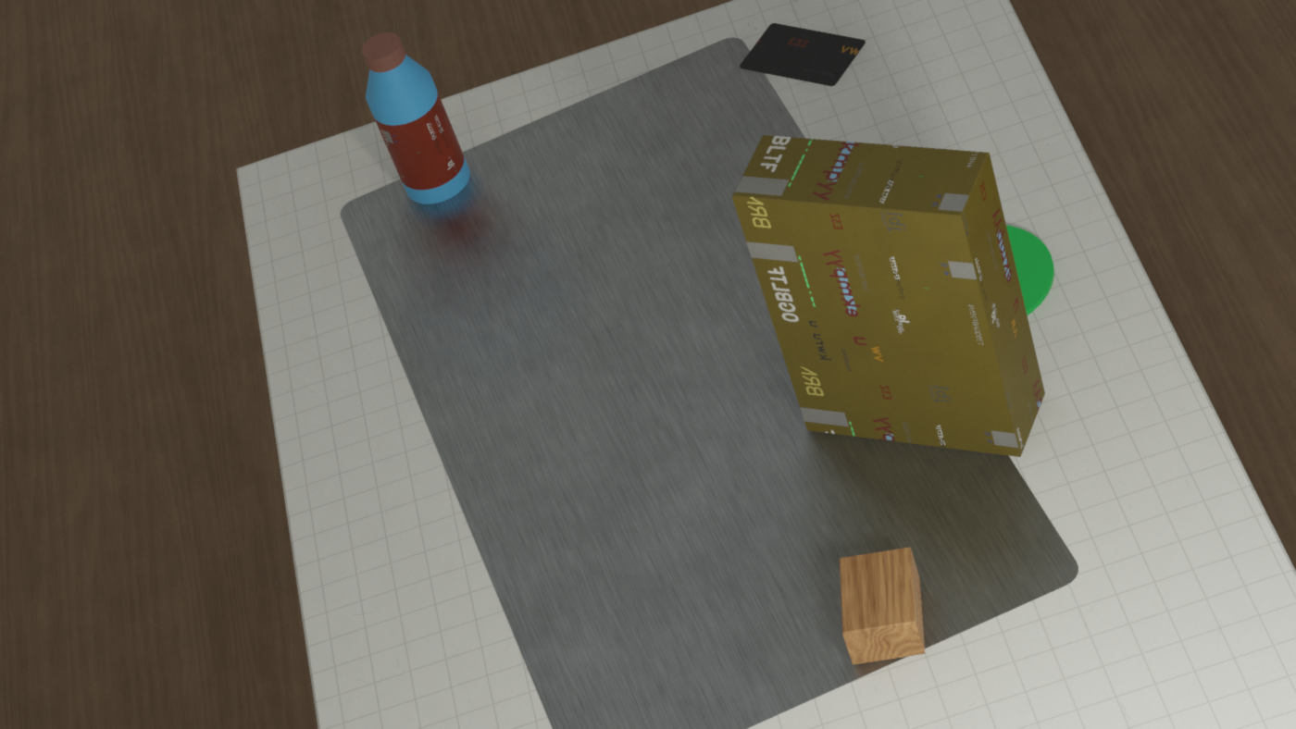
what is distance of the block at (x=881, y=606) to the camera
Measure in metres.

1.7 meters

Find the depth of the box at (x=892, y=291). Measure in metres.

1.8 meters

Report the depth value at the card at (x=803, y=54). Measure in metres.

2.2 meters

For this image, determine the depth of the surface at (x=888, y=603). Measure in metres.

1.7 meters

How far does the camera sit from the surface at (x=594, y=50) in metres?

2.2 meters

From the camera, how far is the bottle at (x=413, y=122) in metres?

2.1 meters

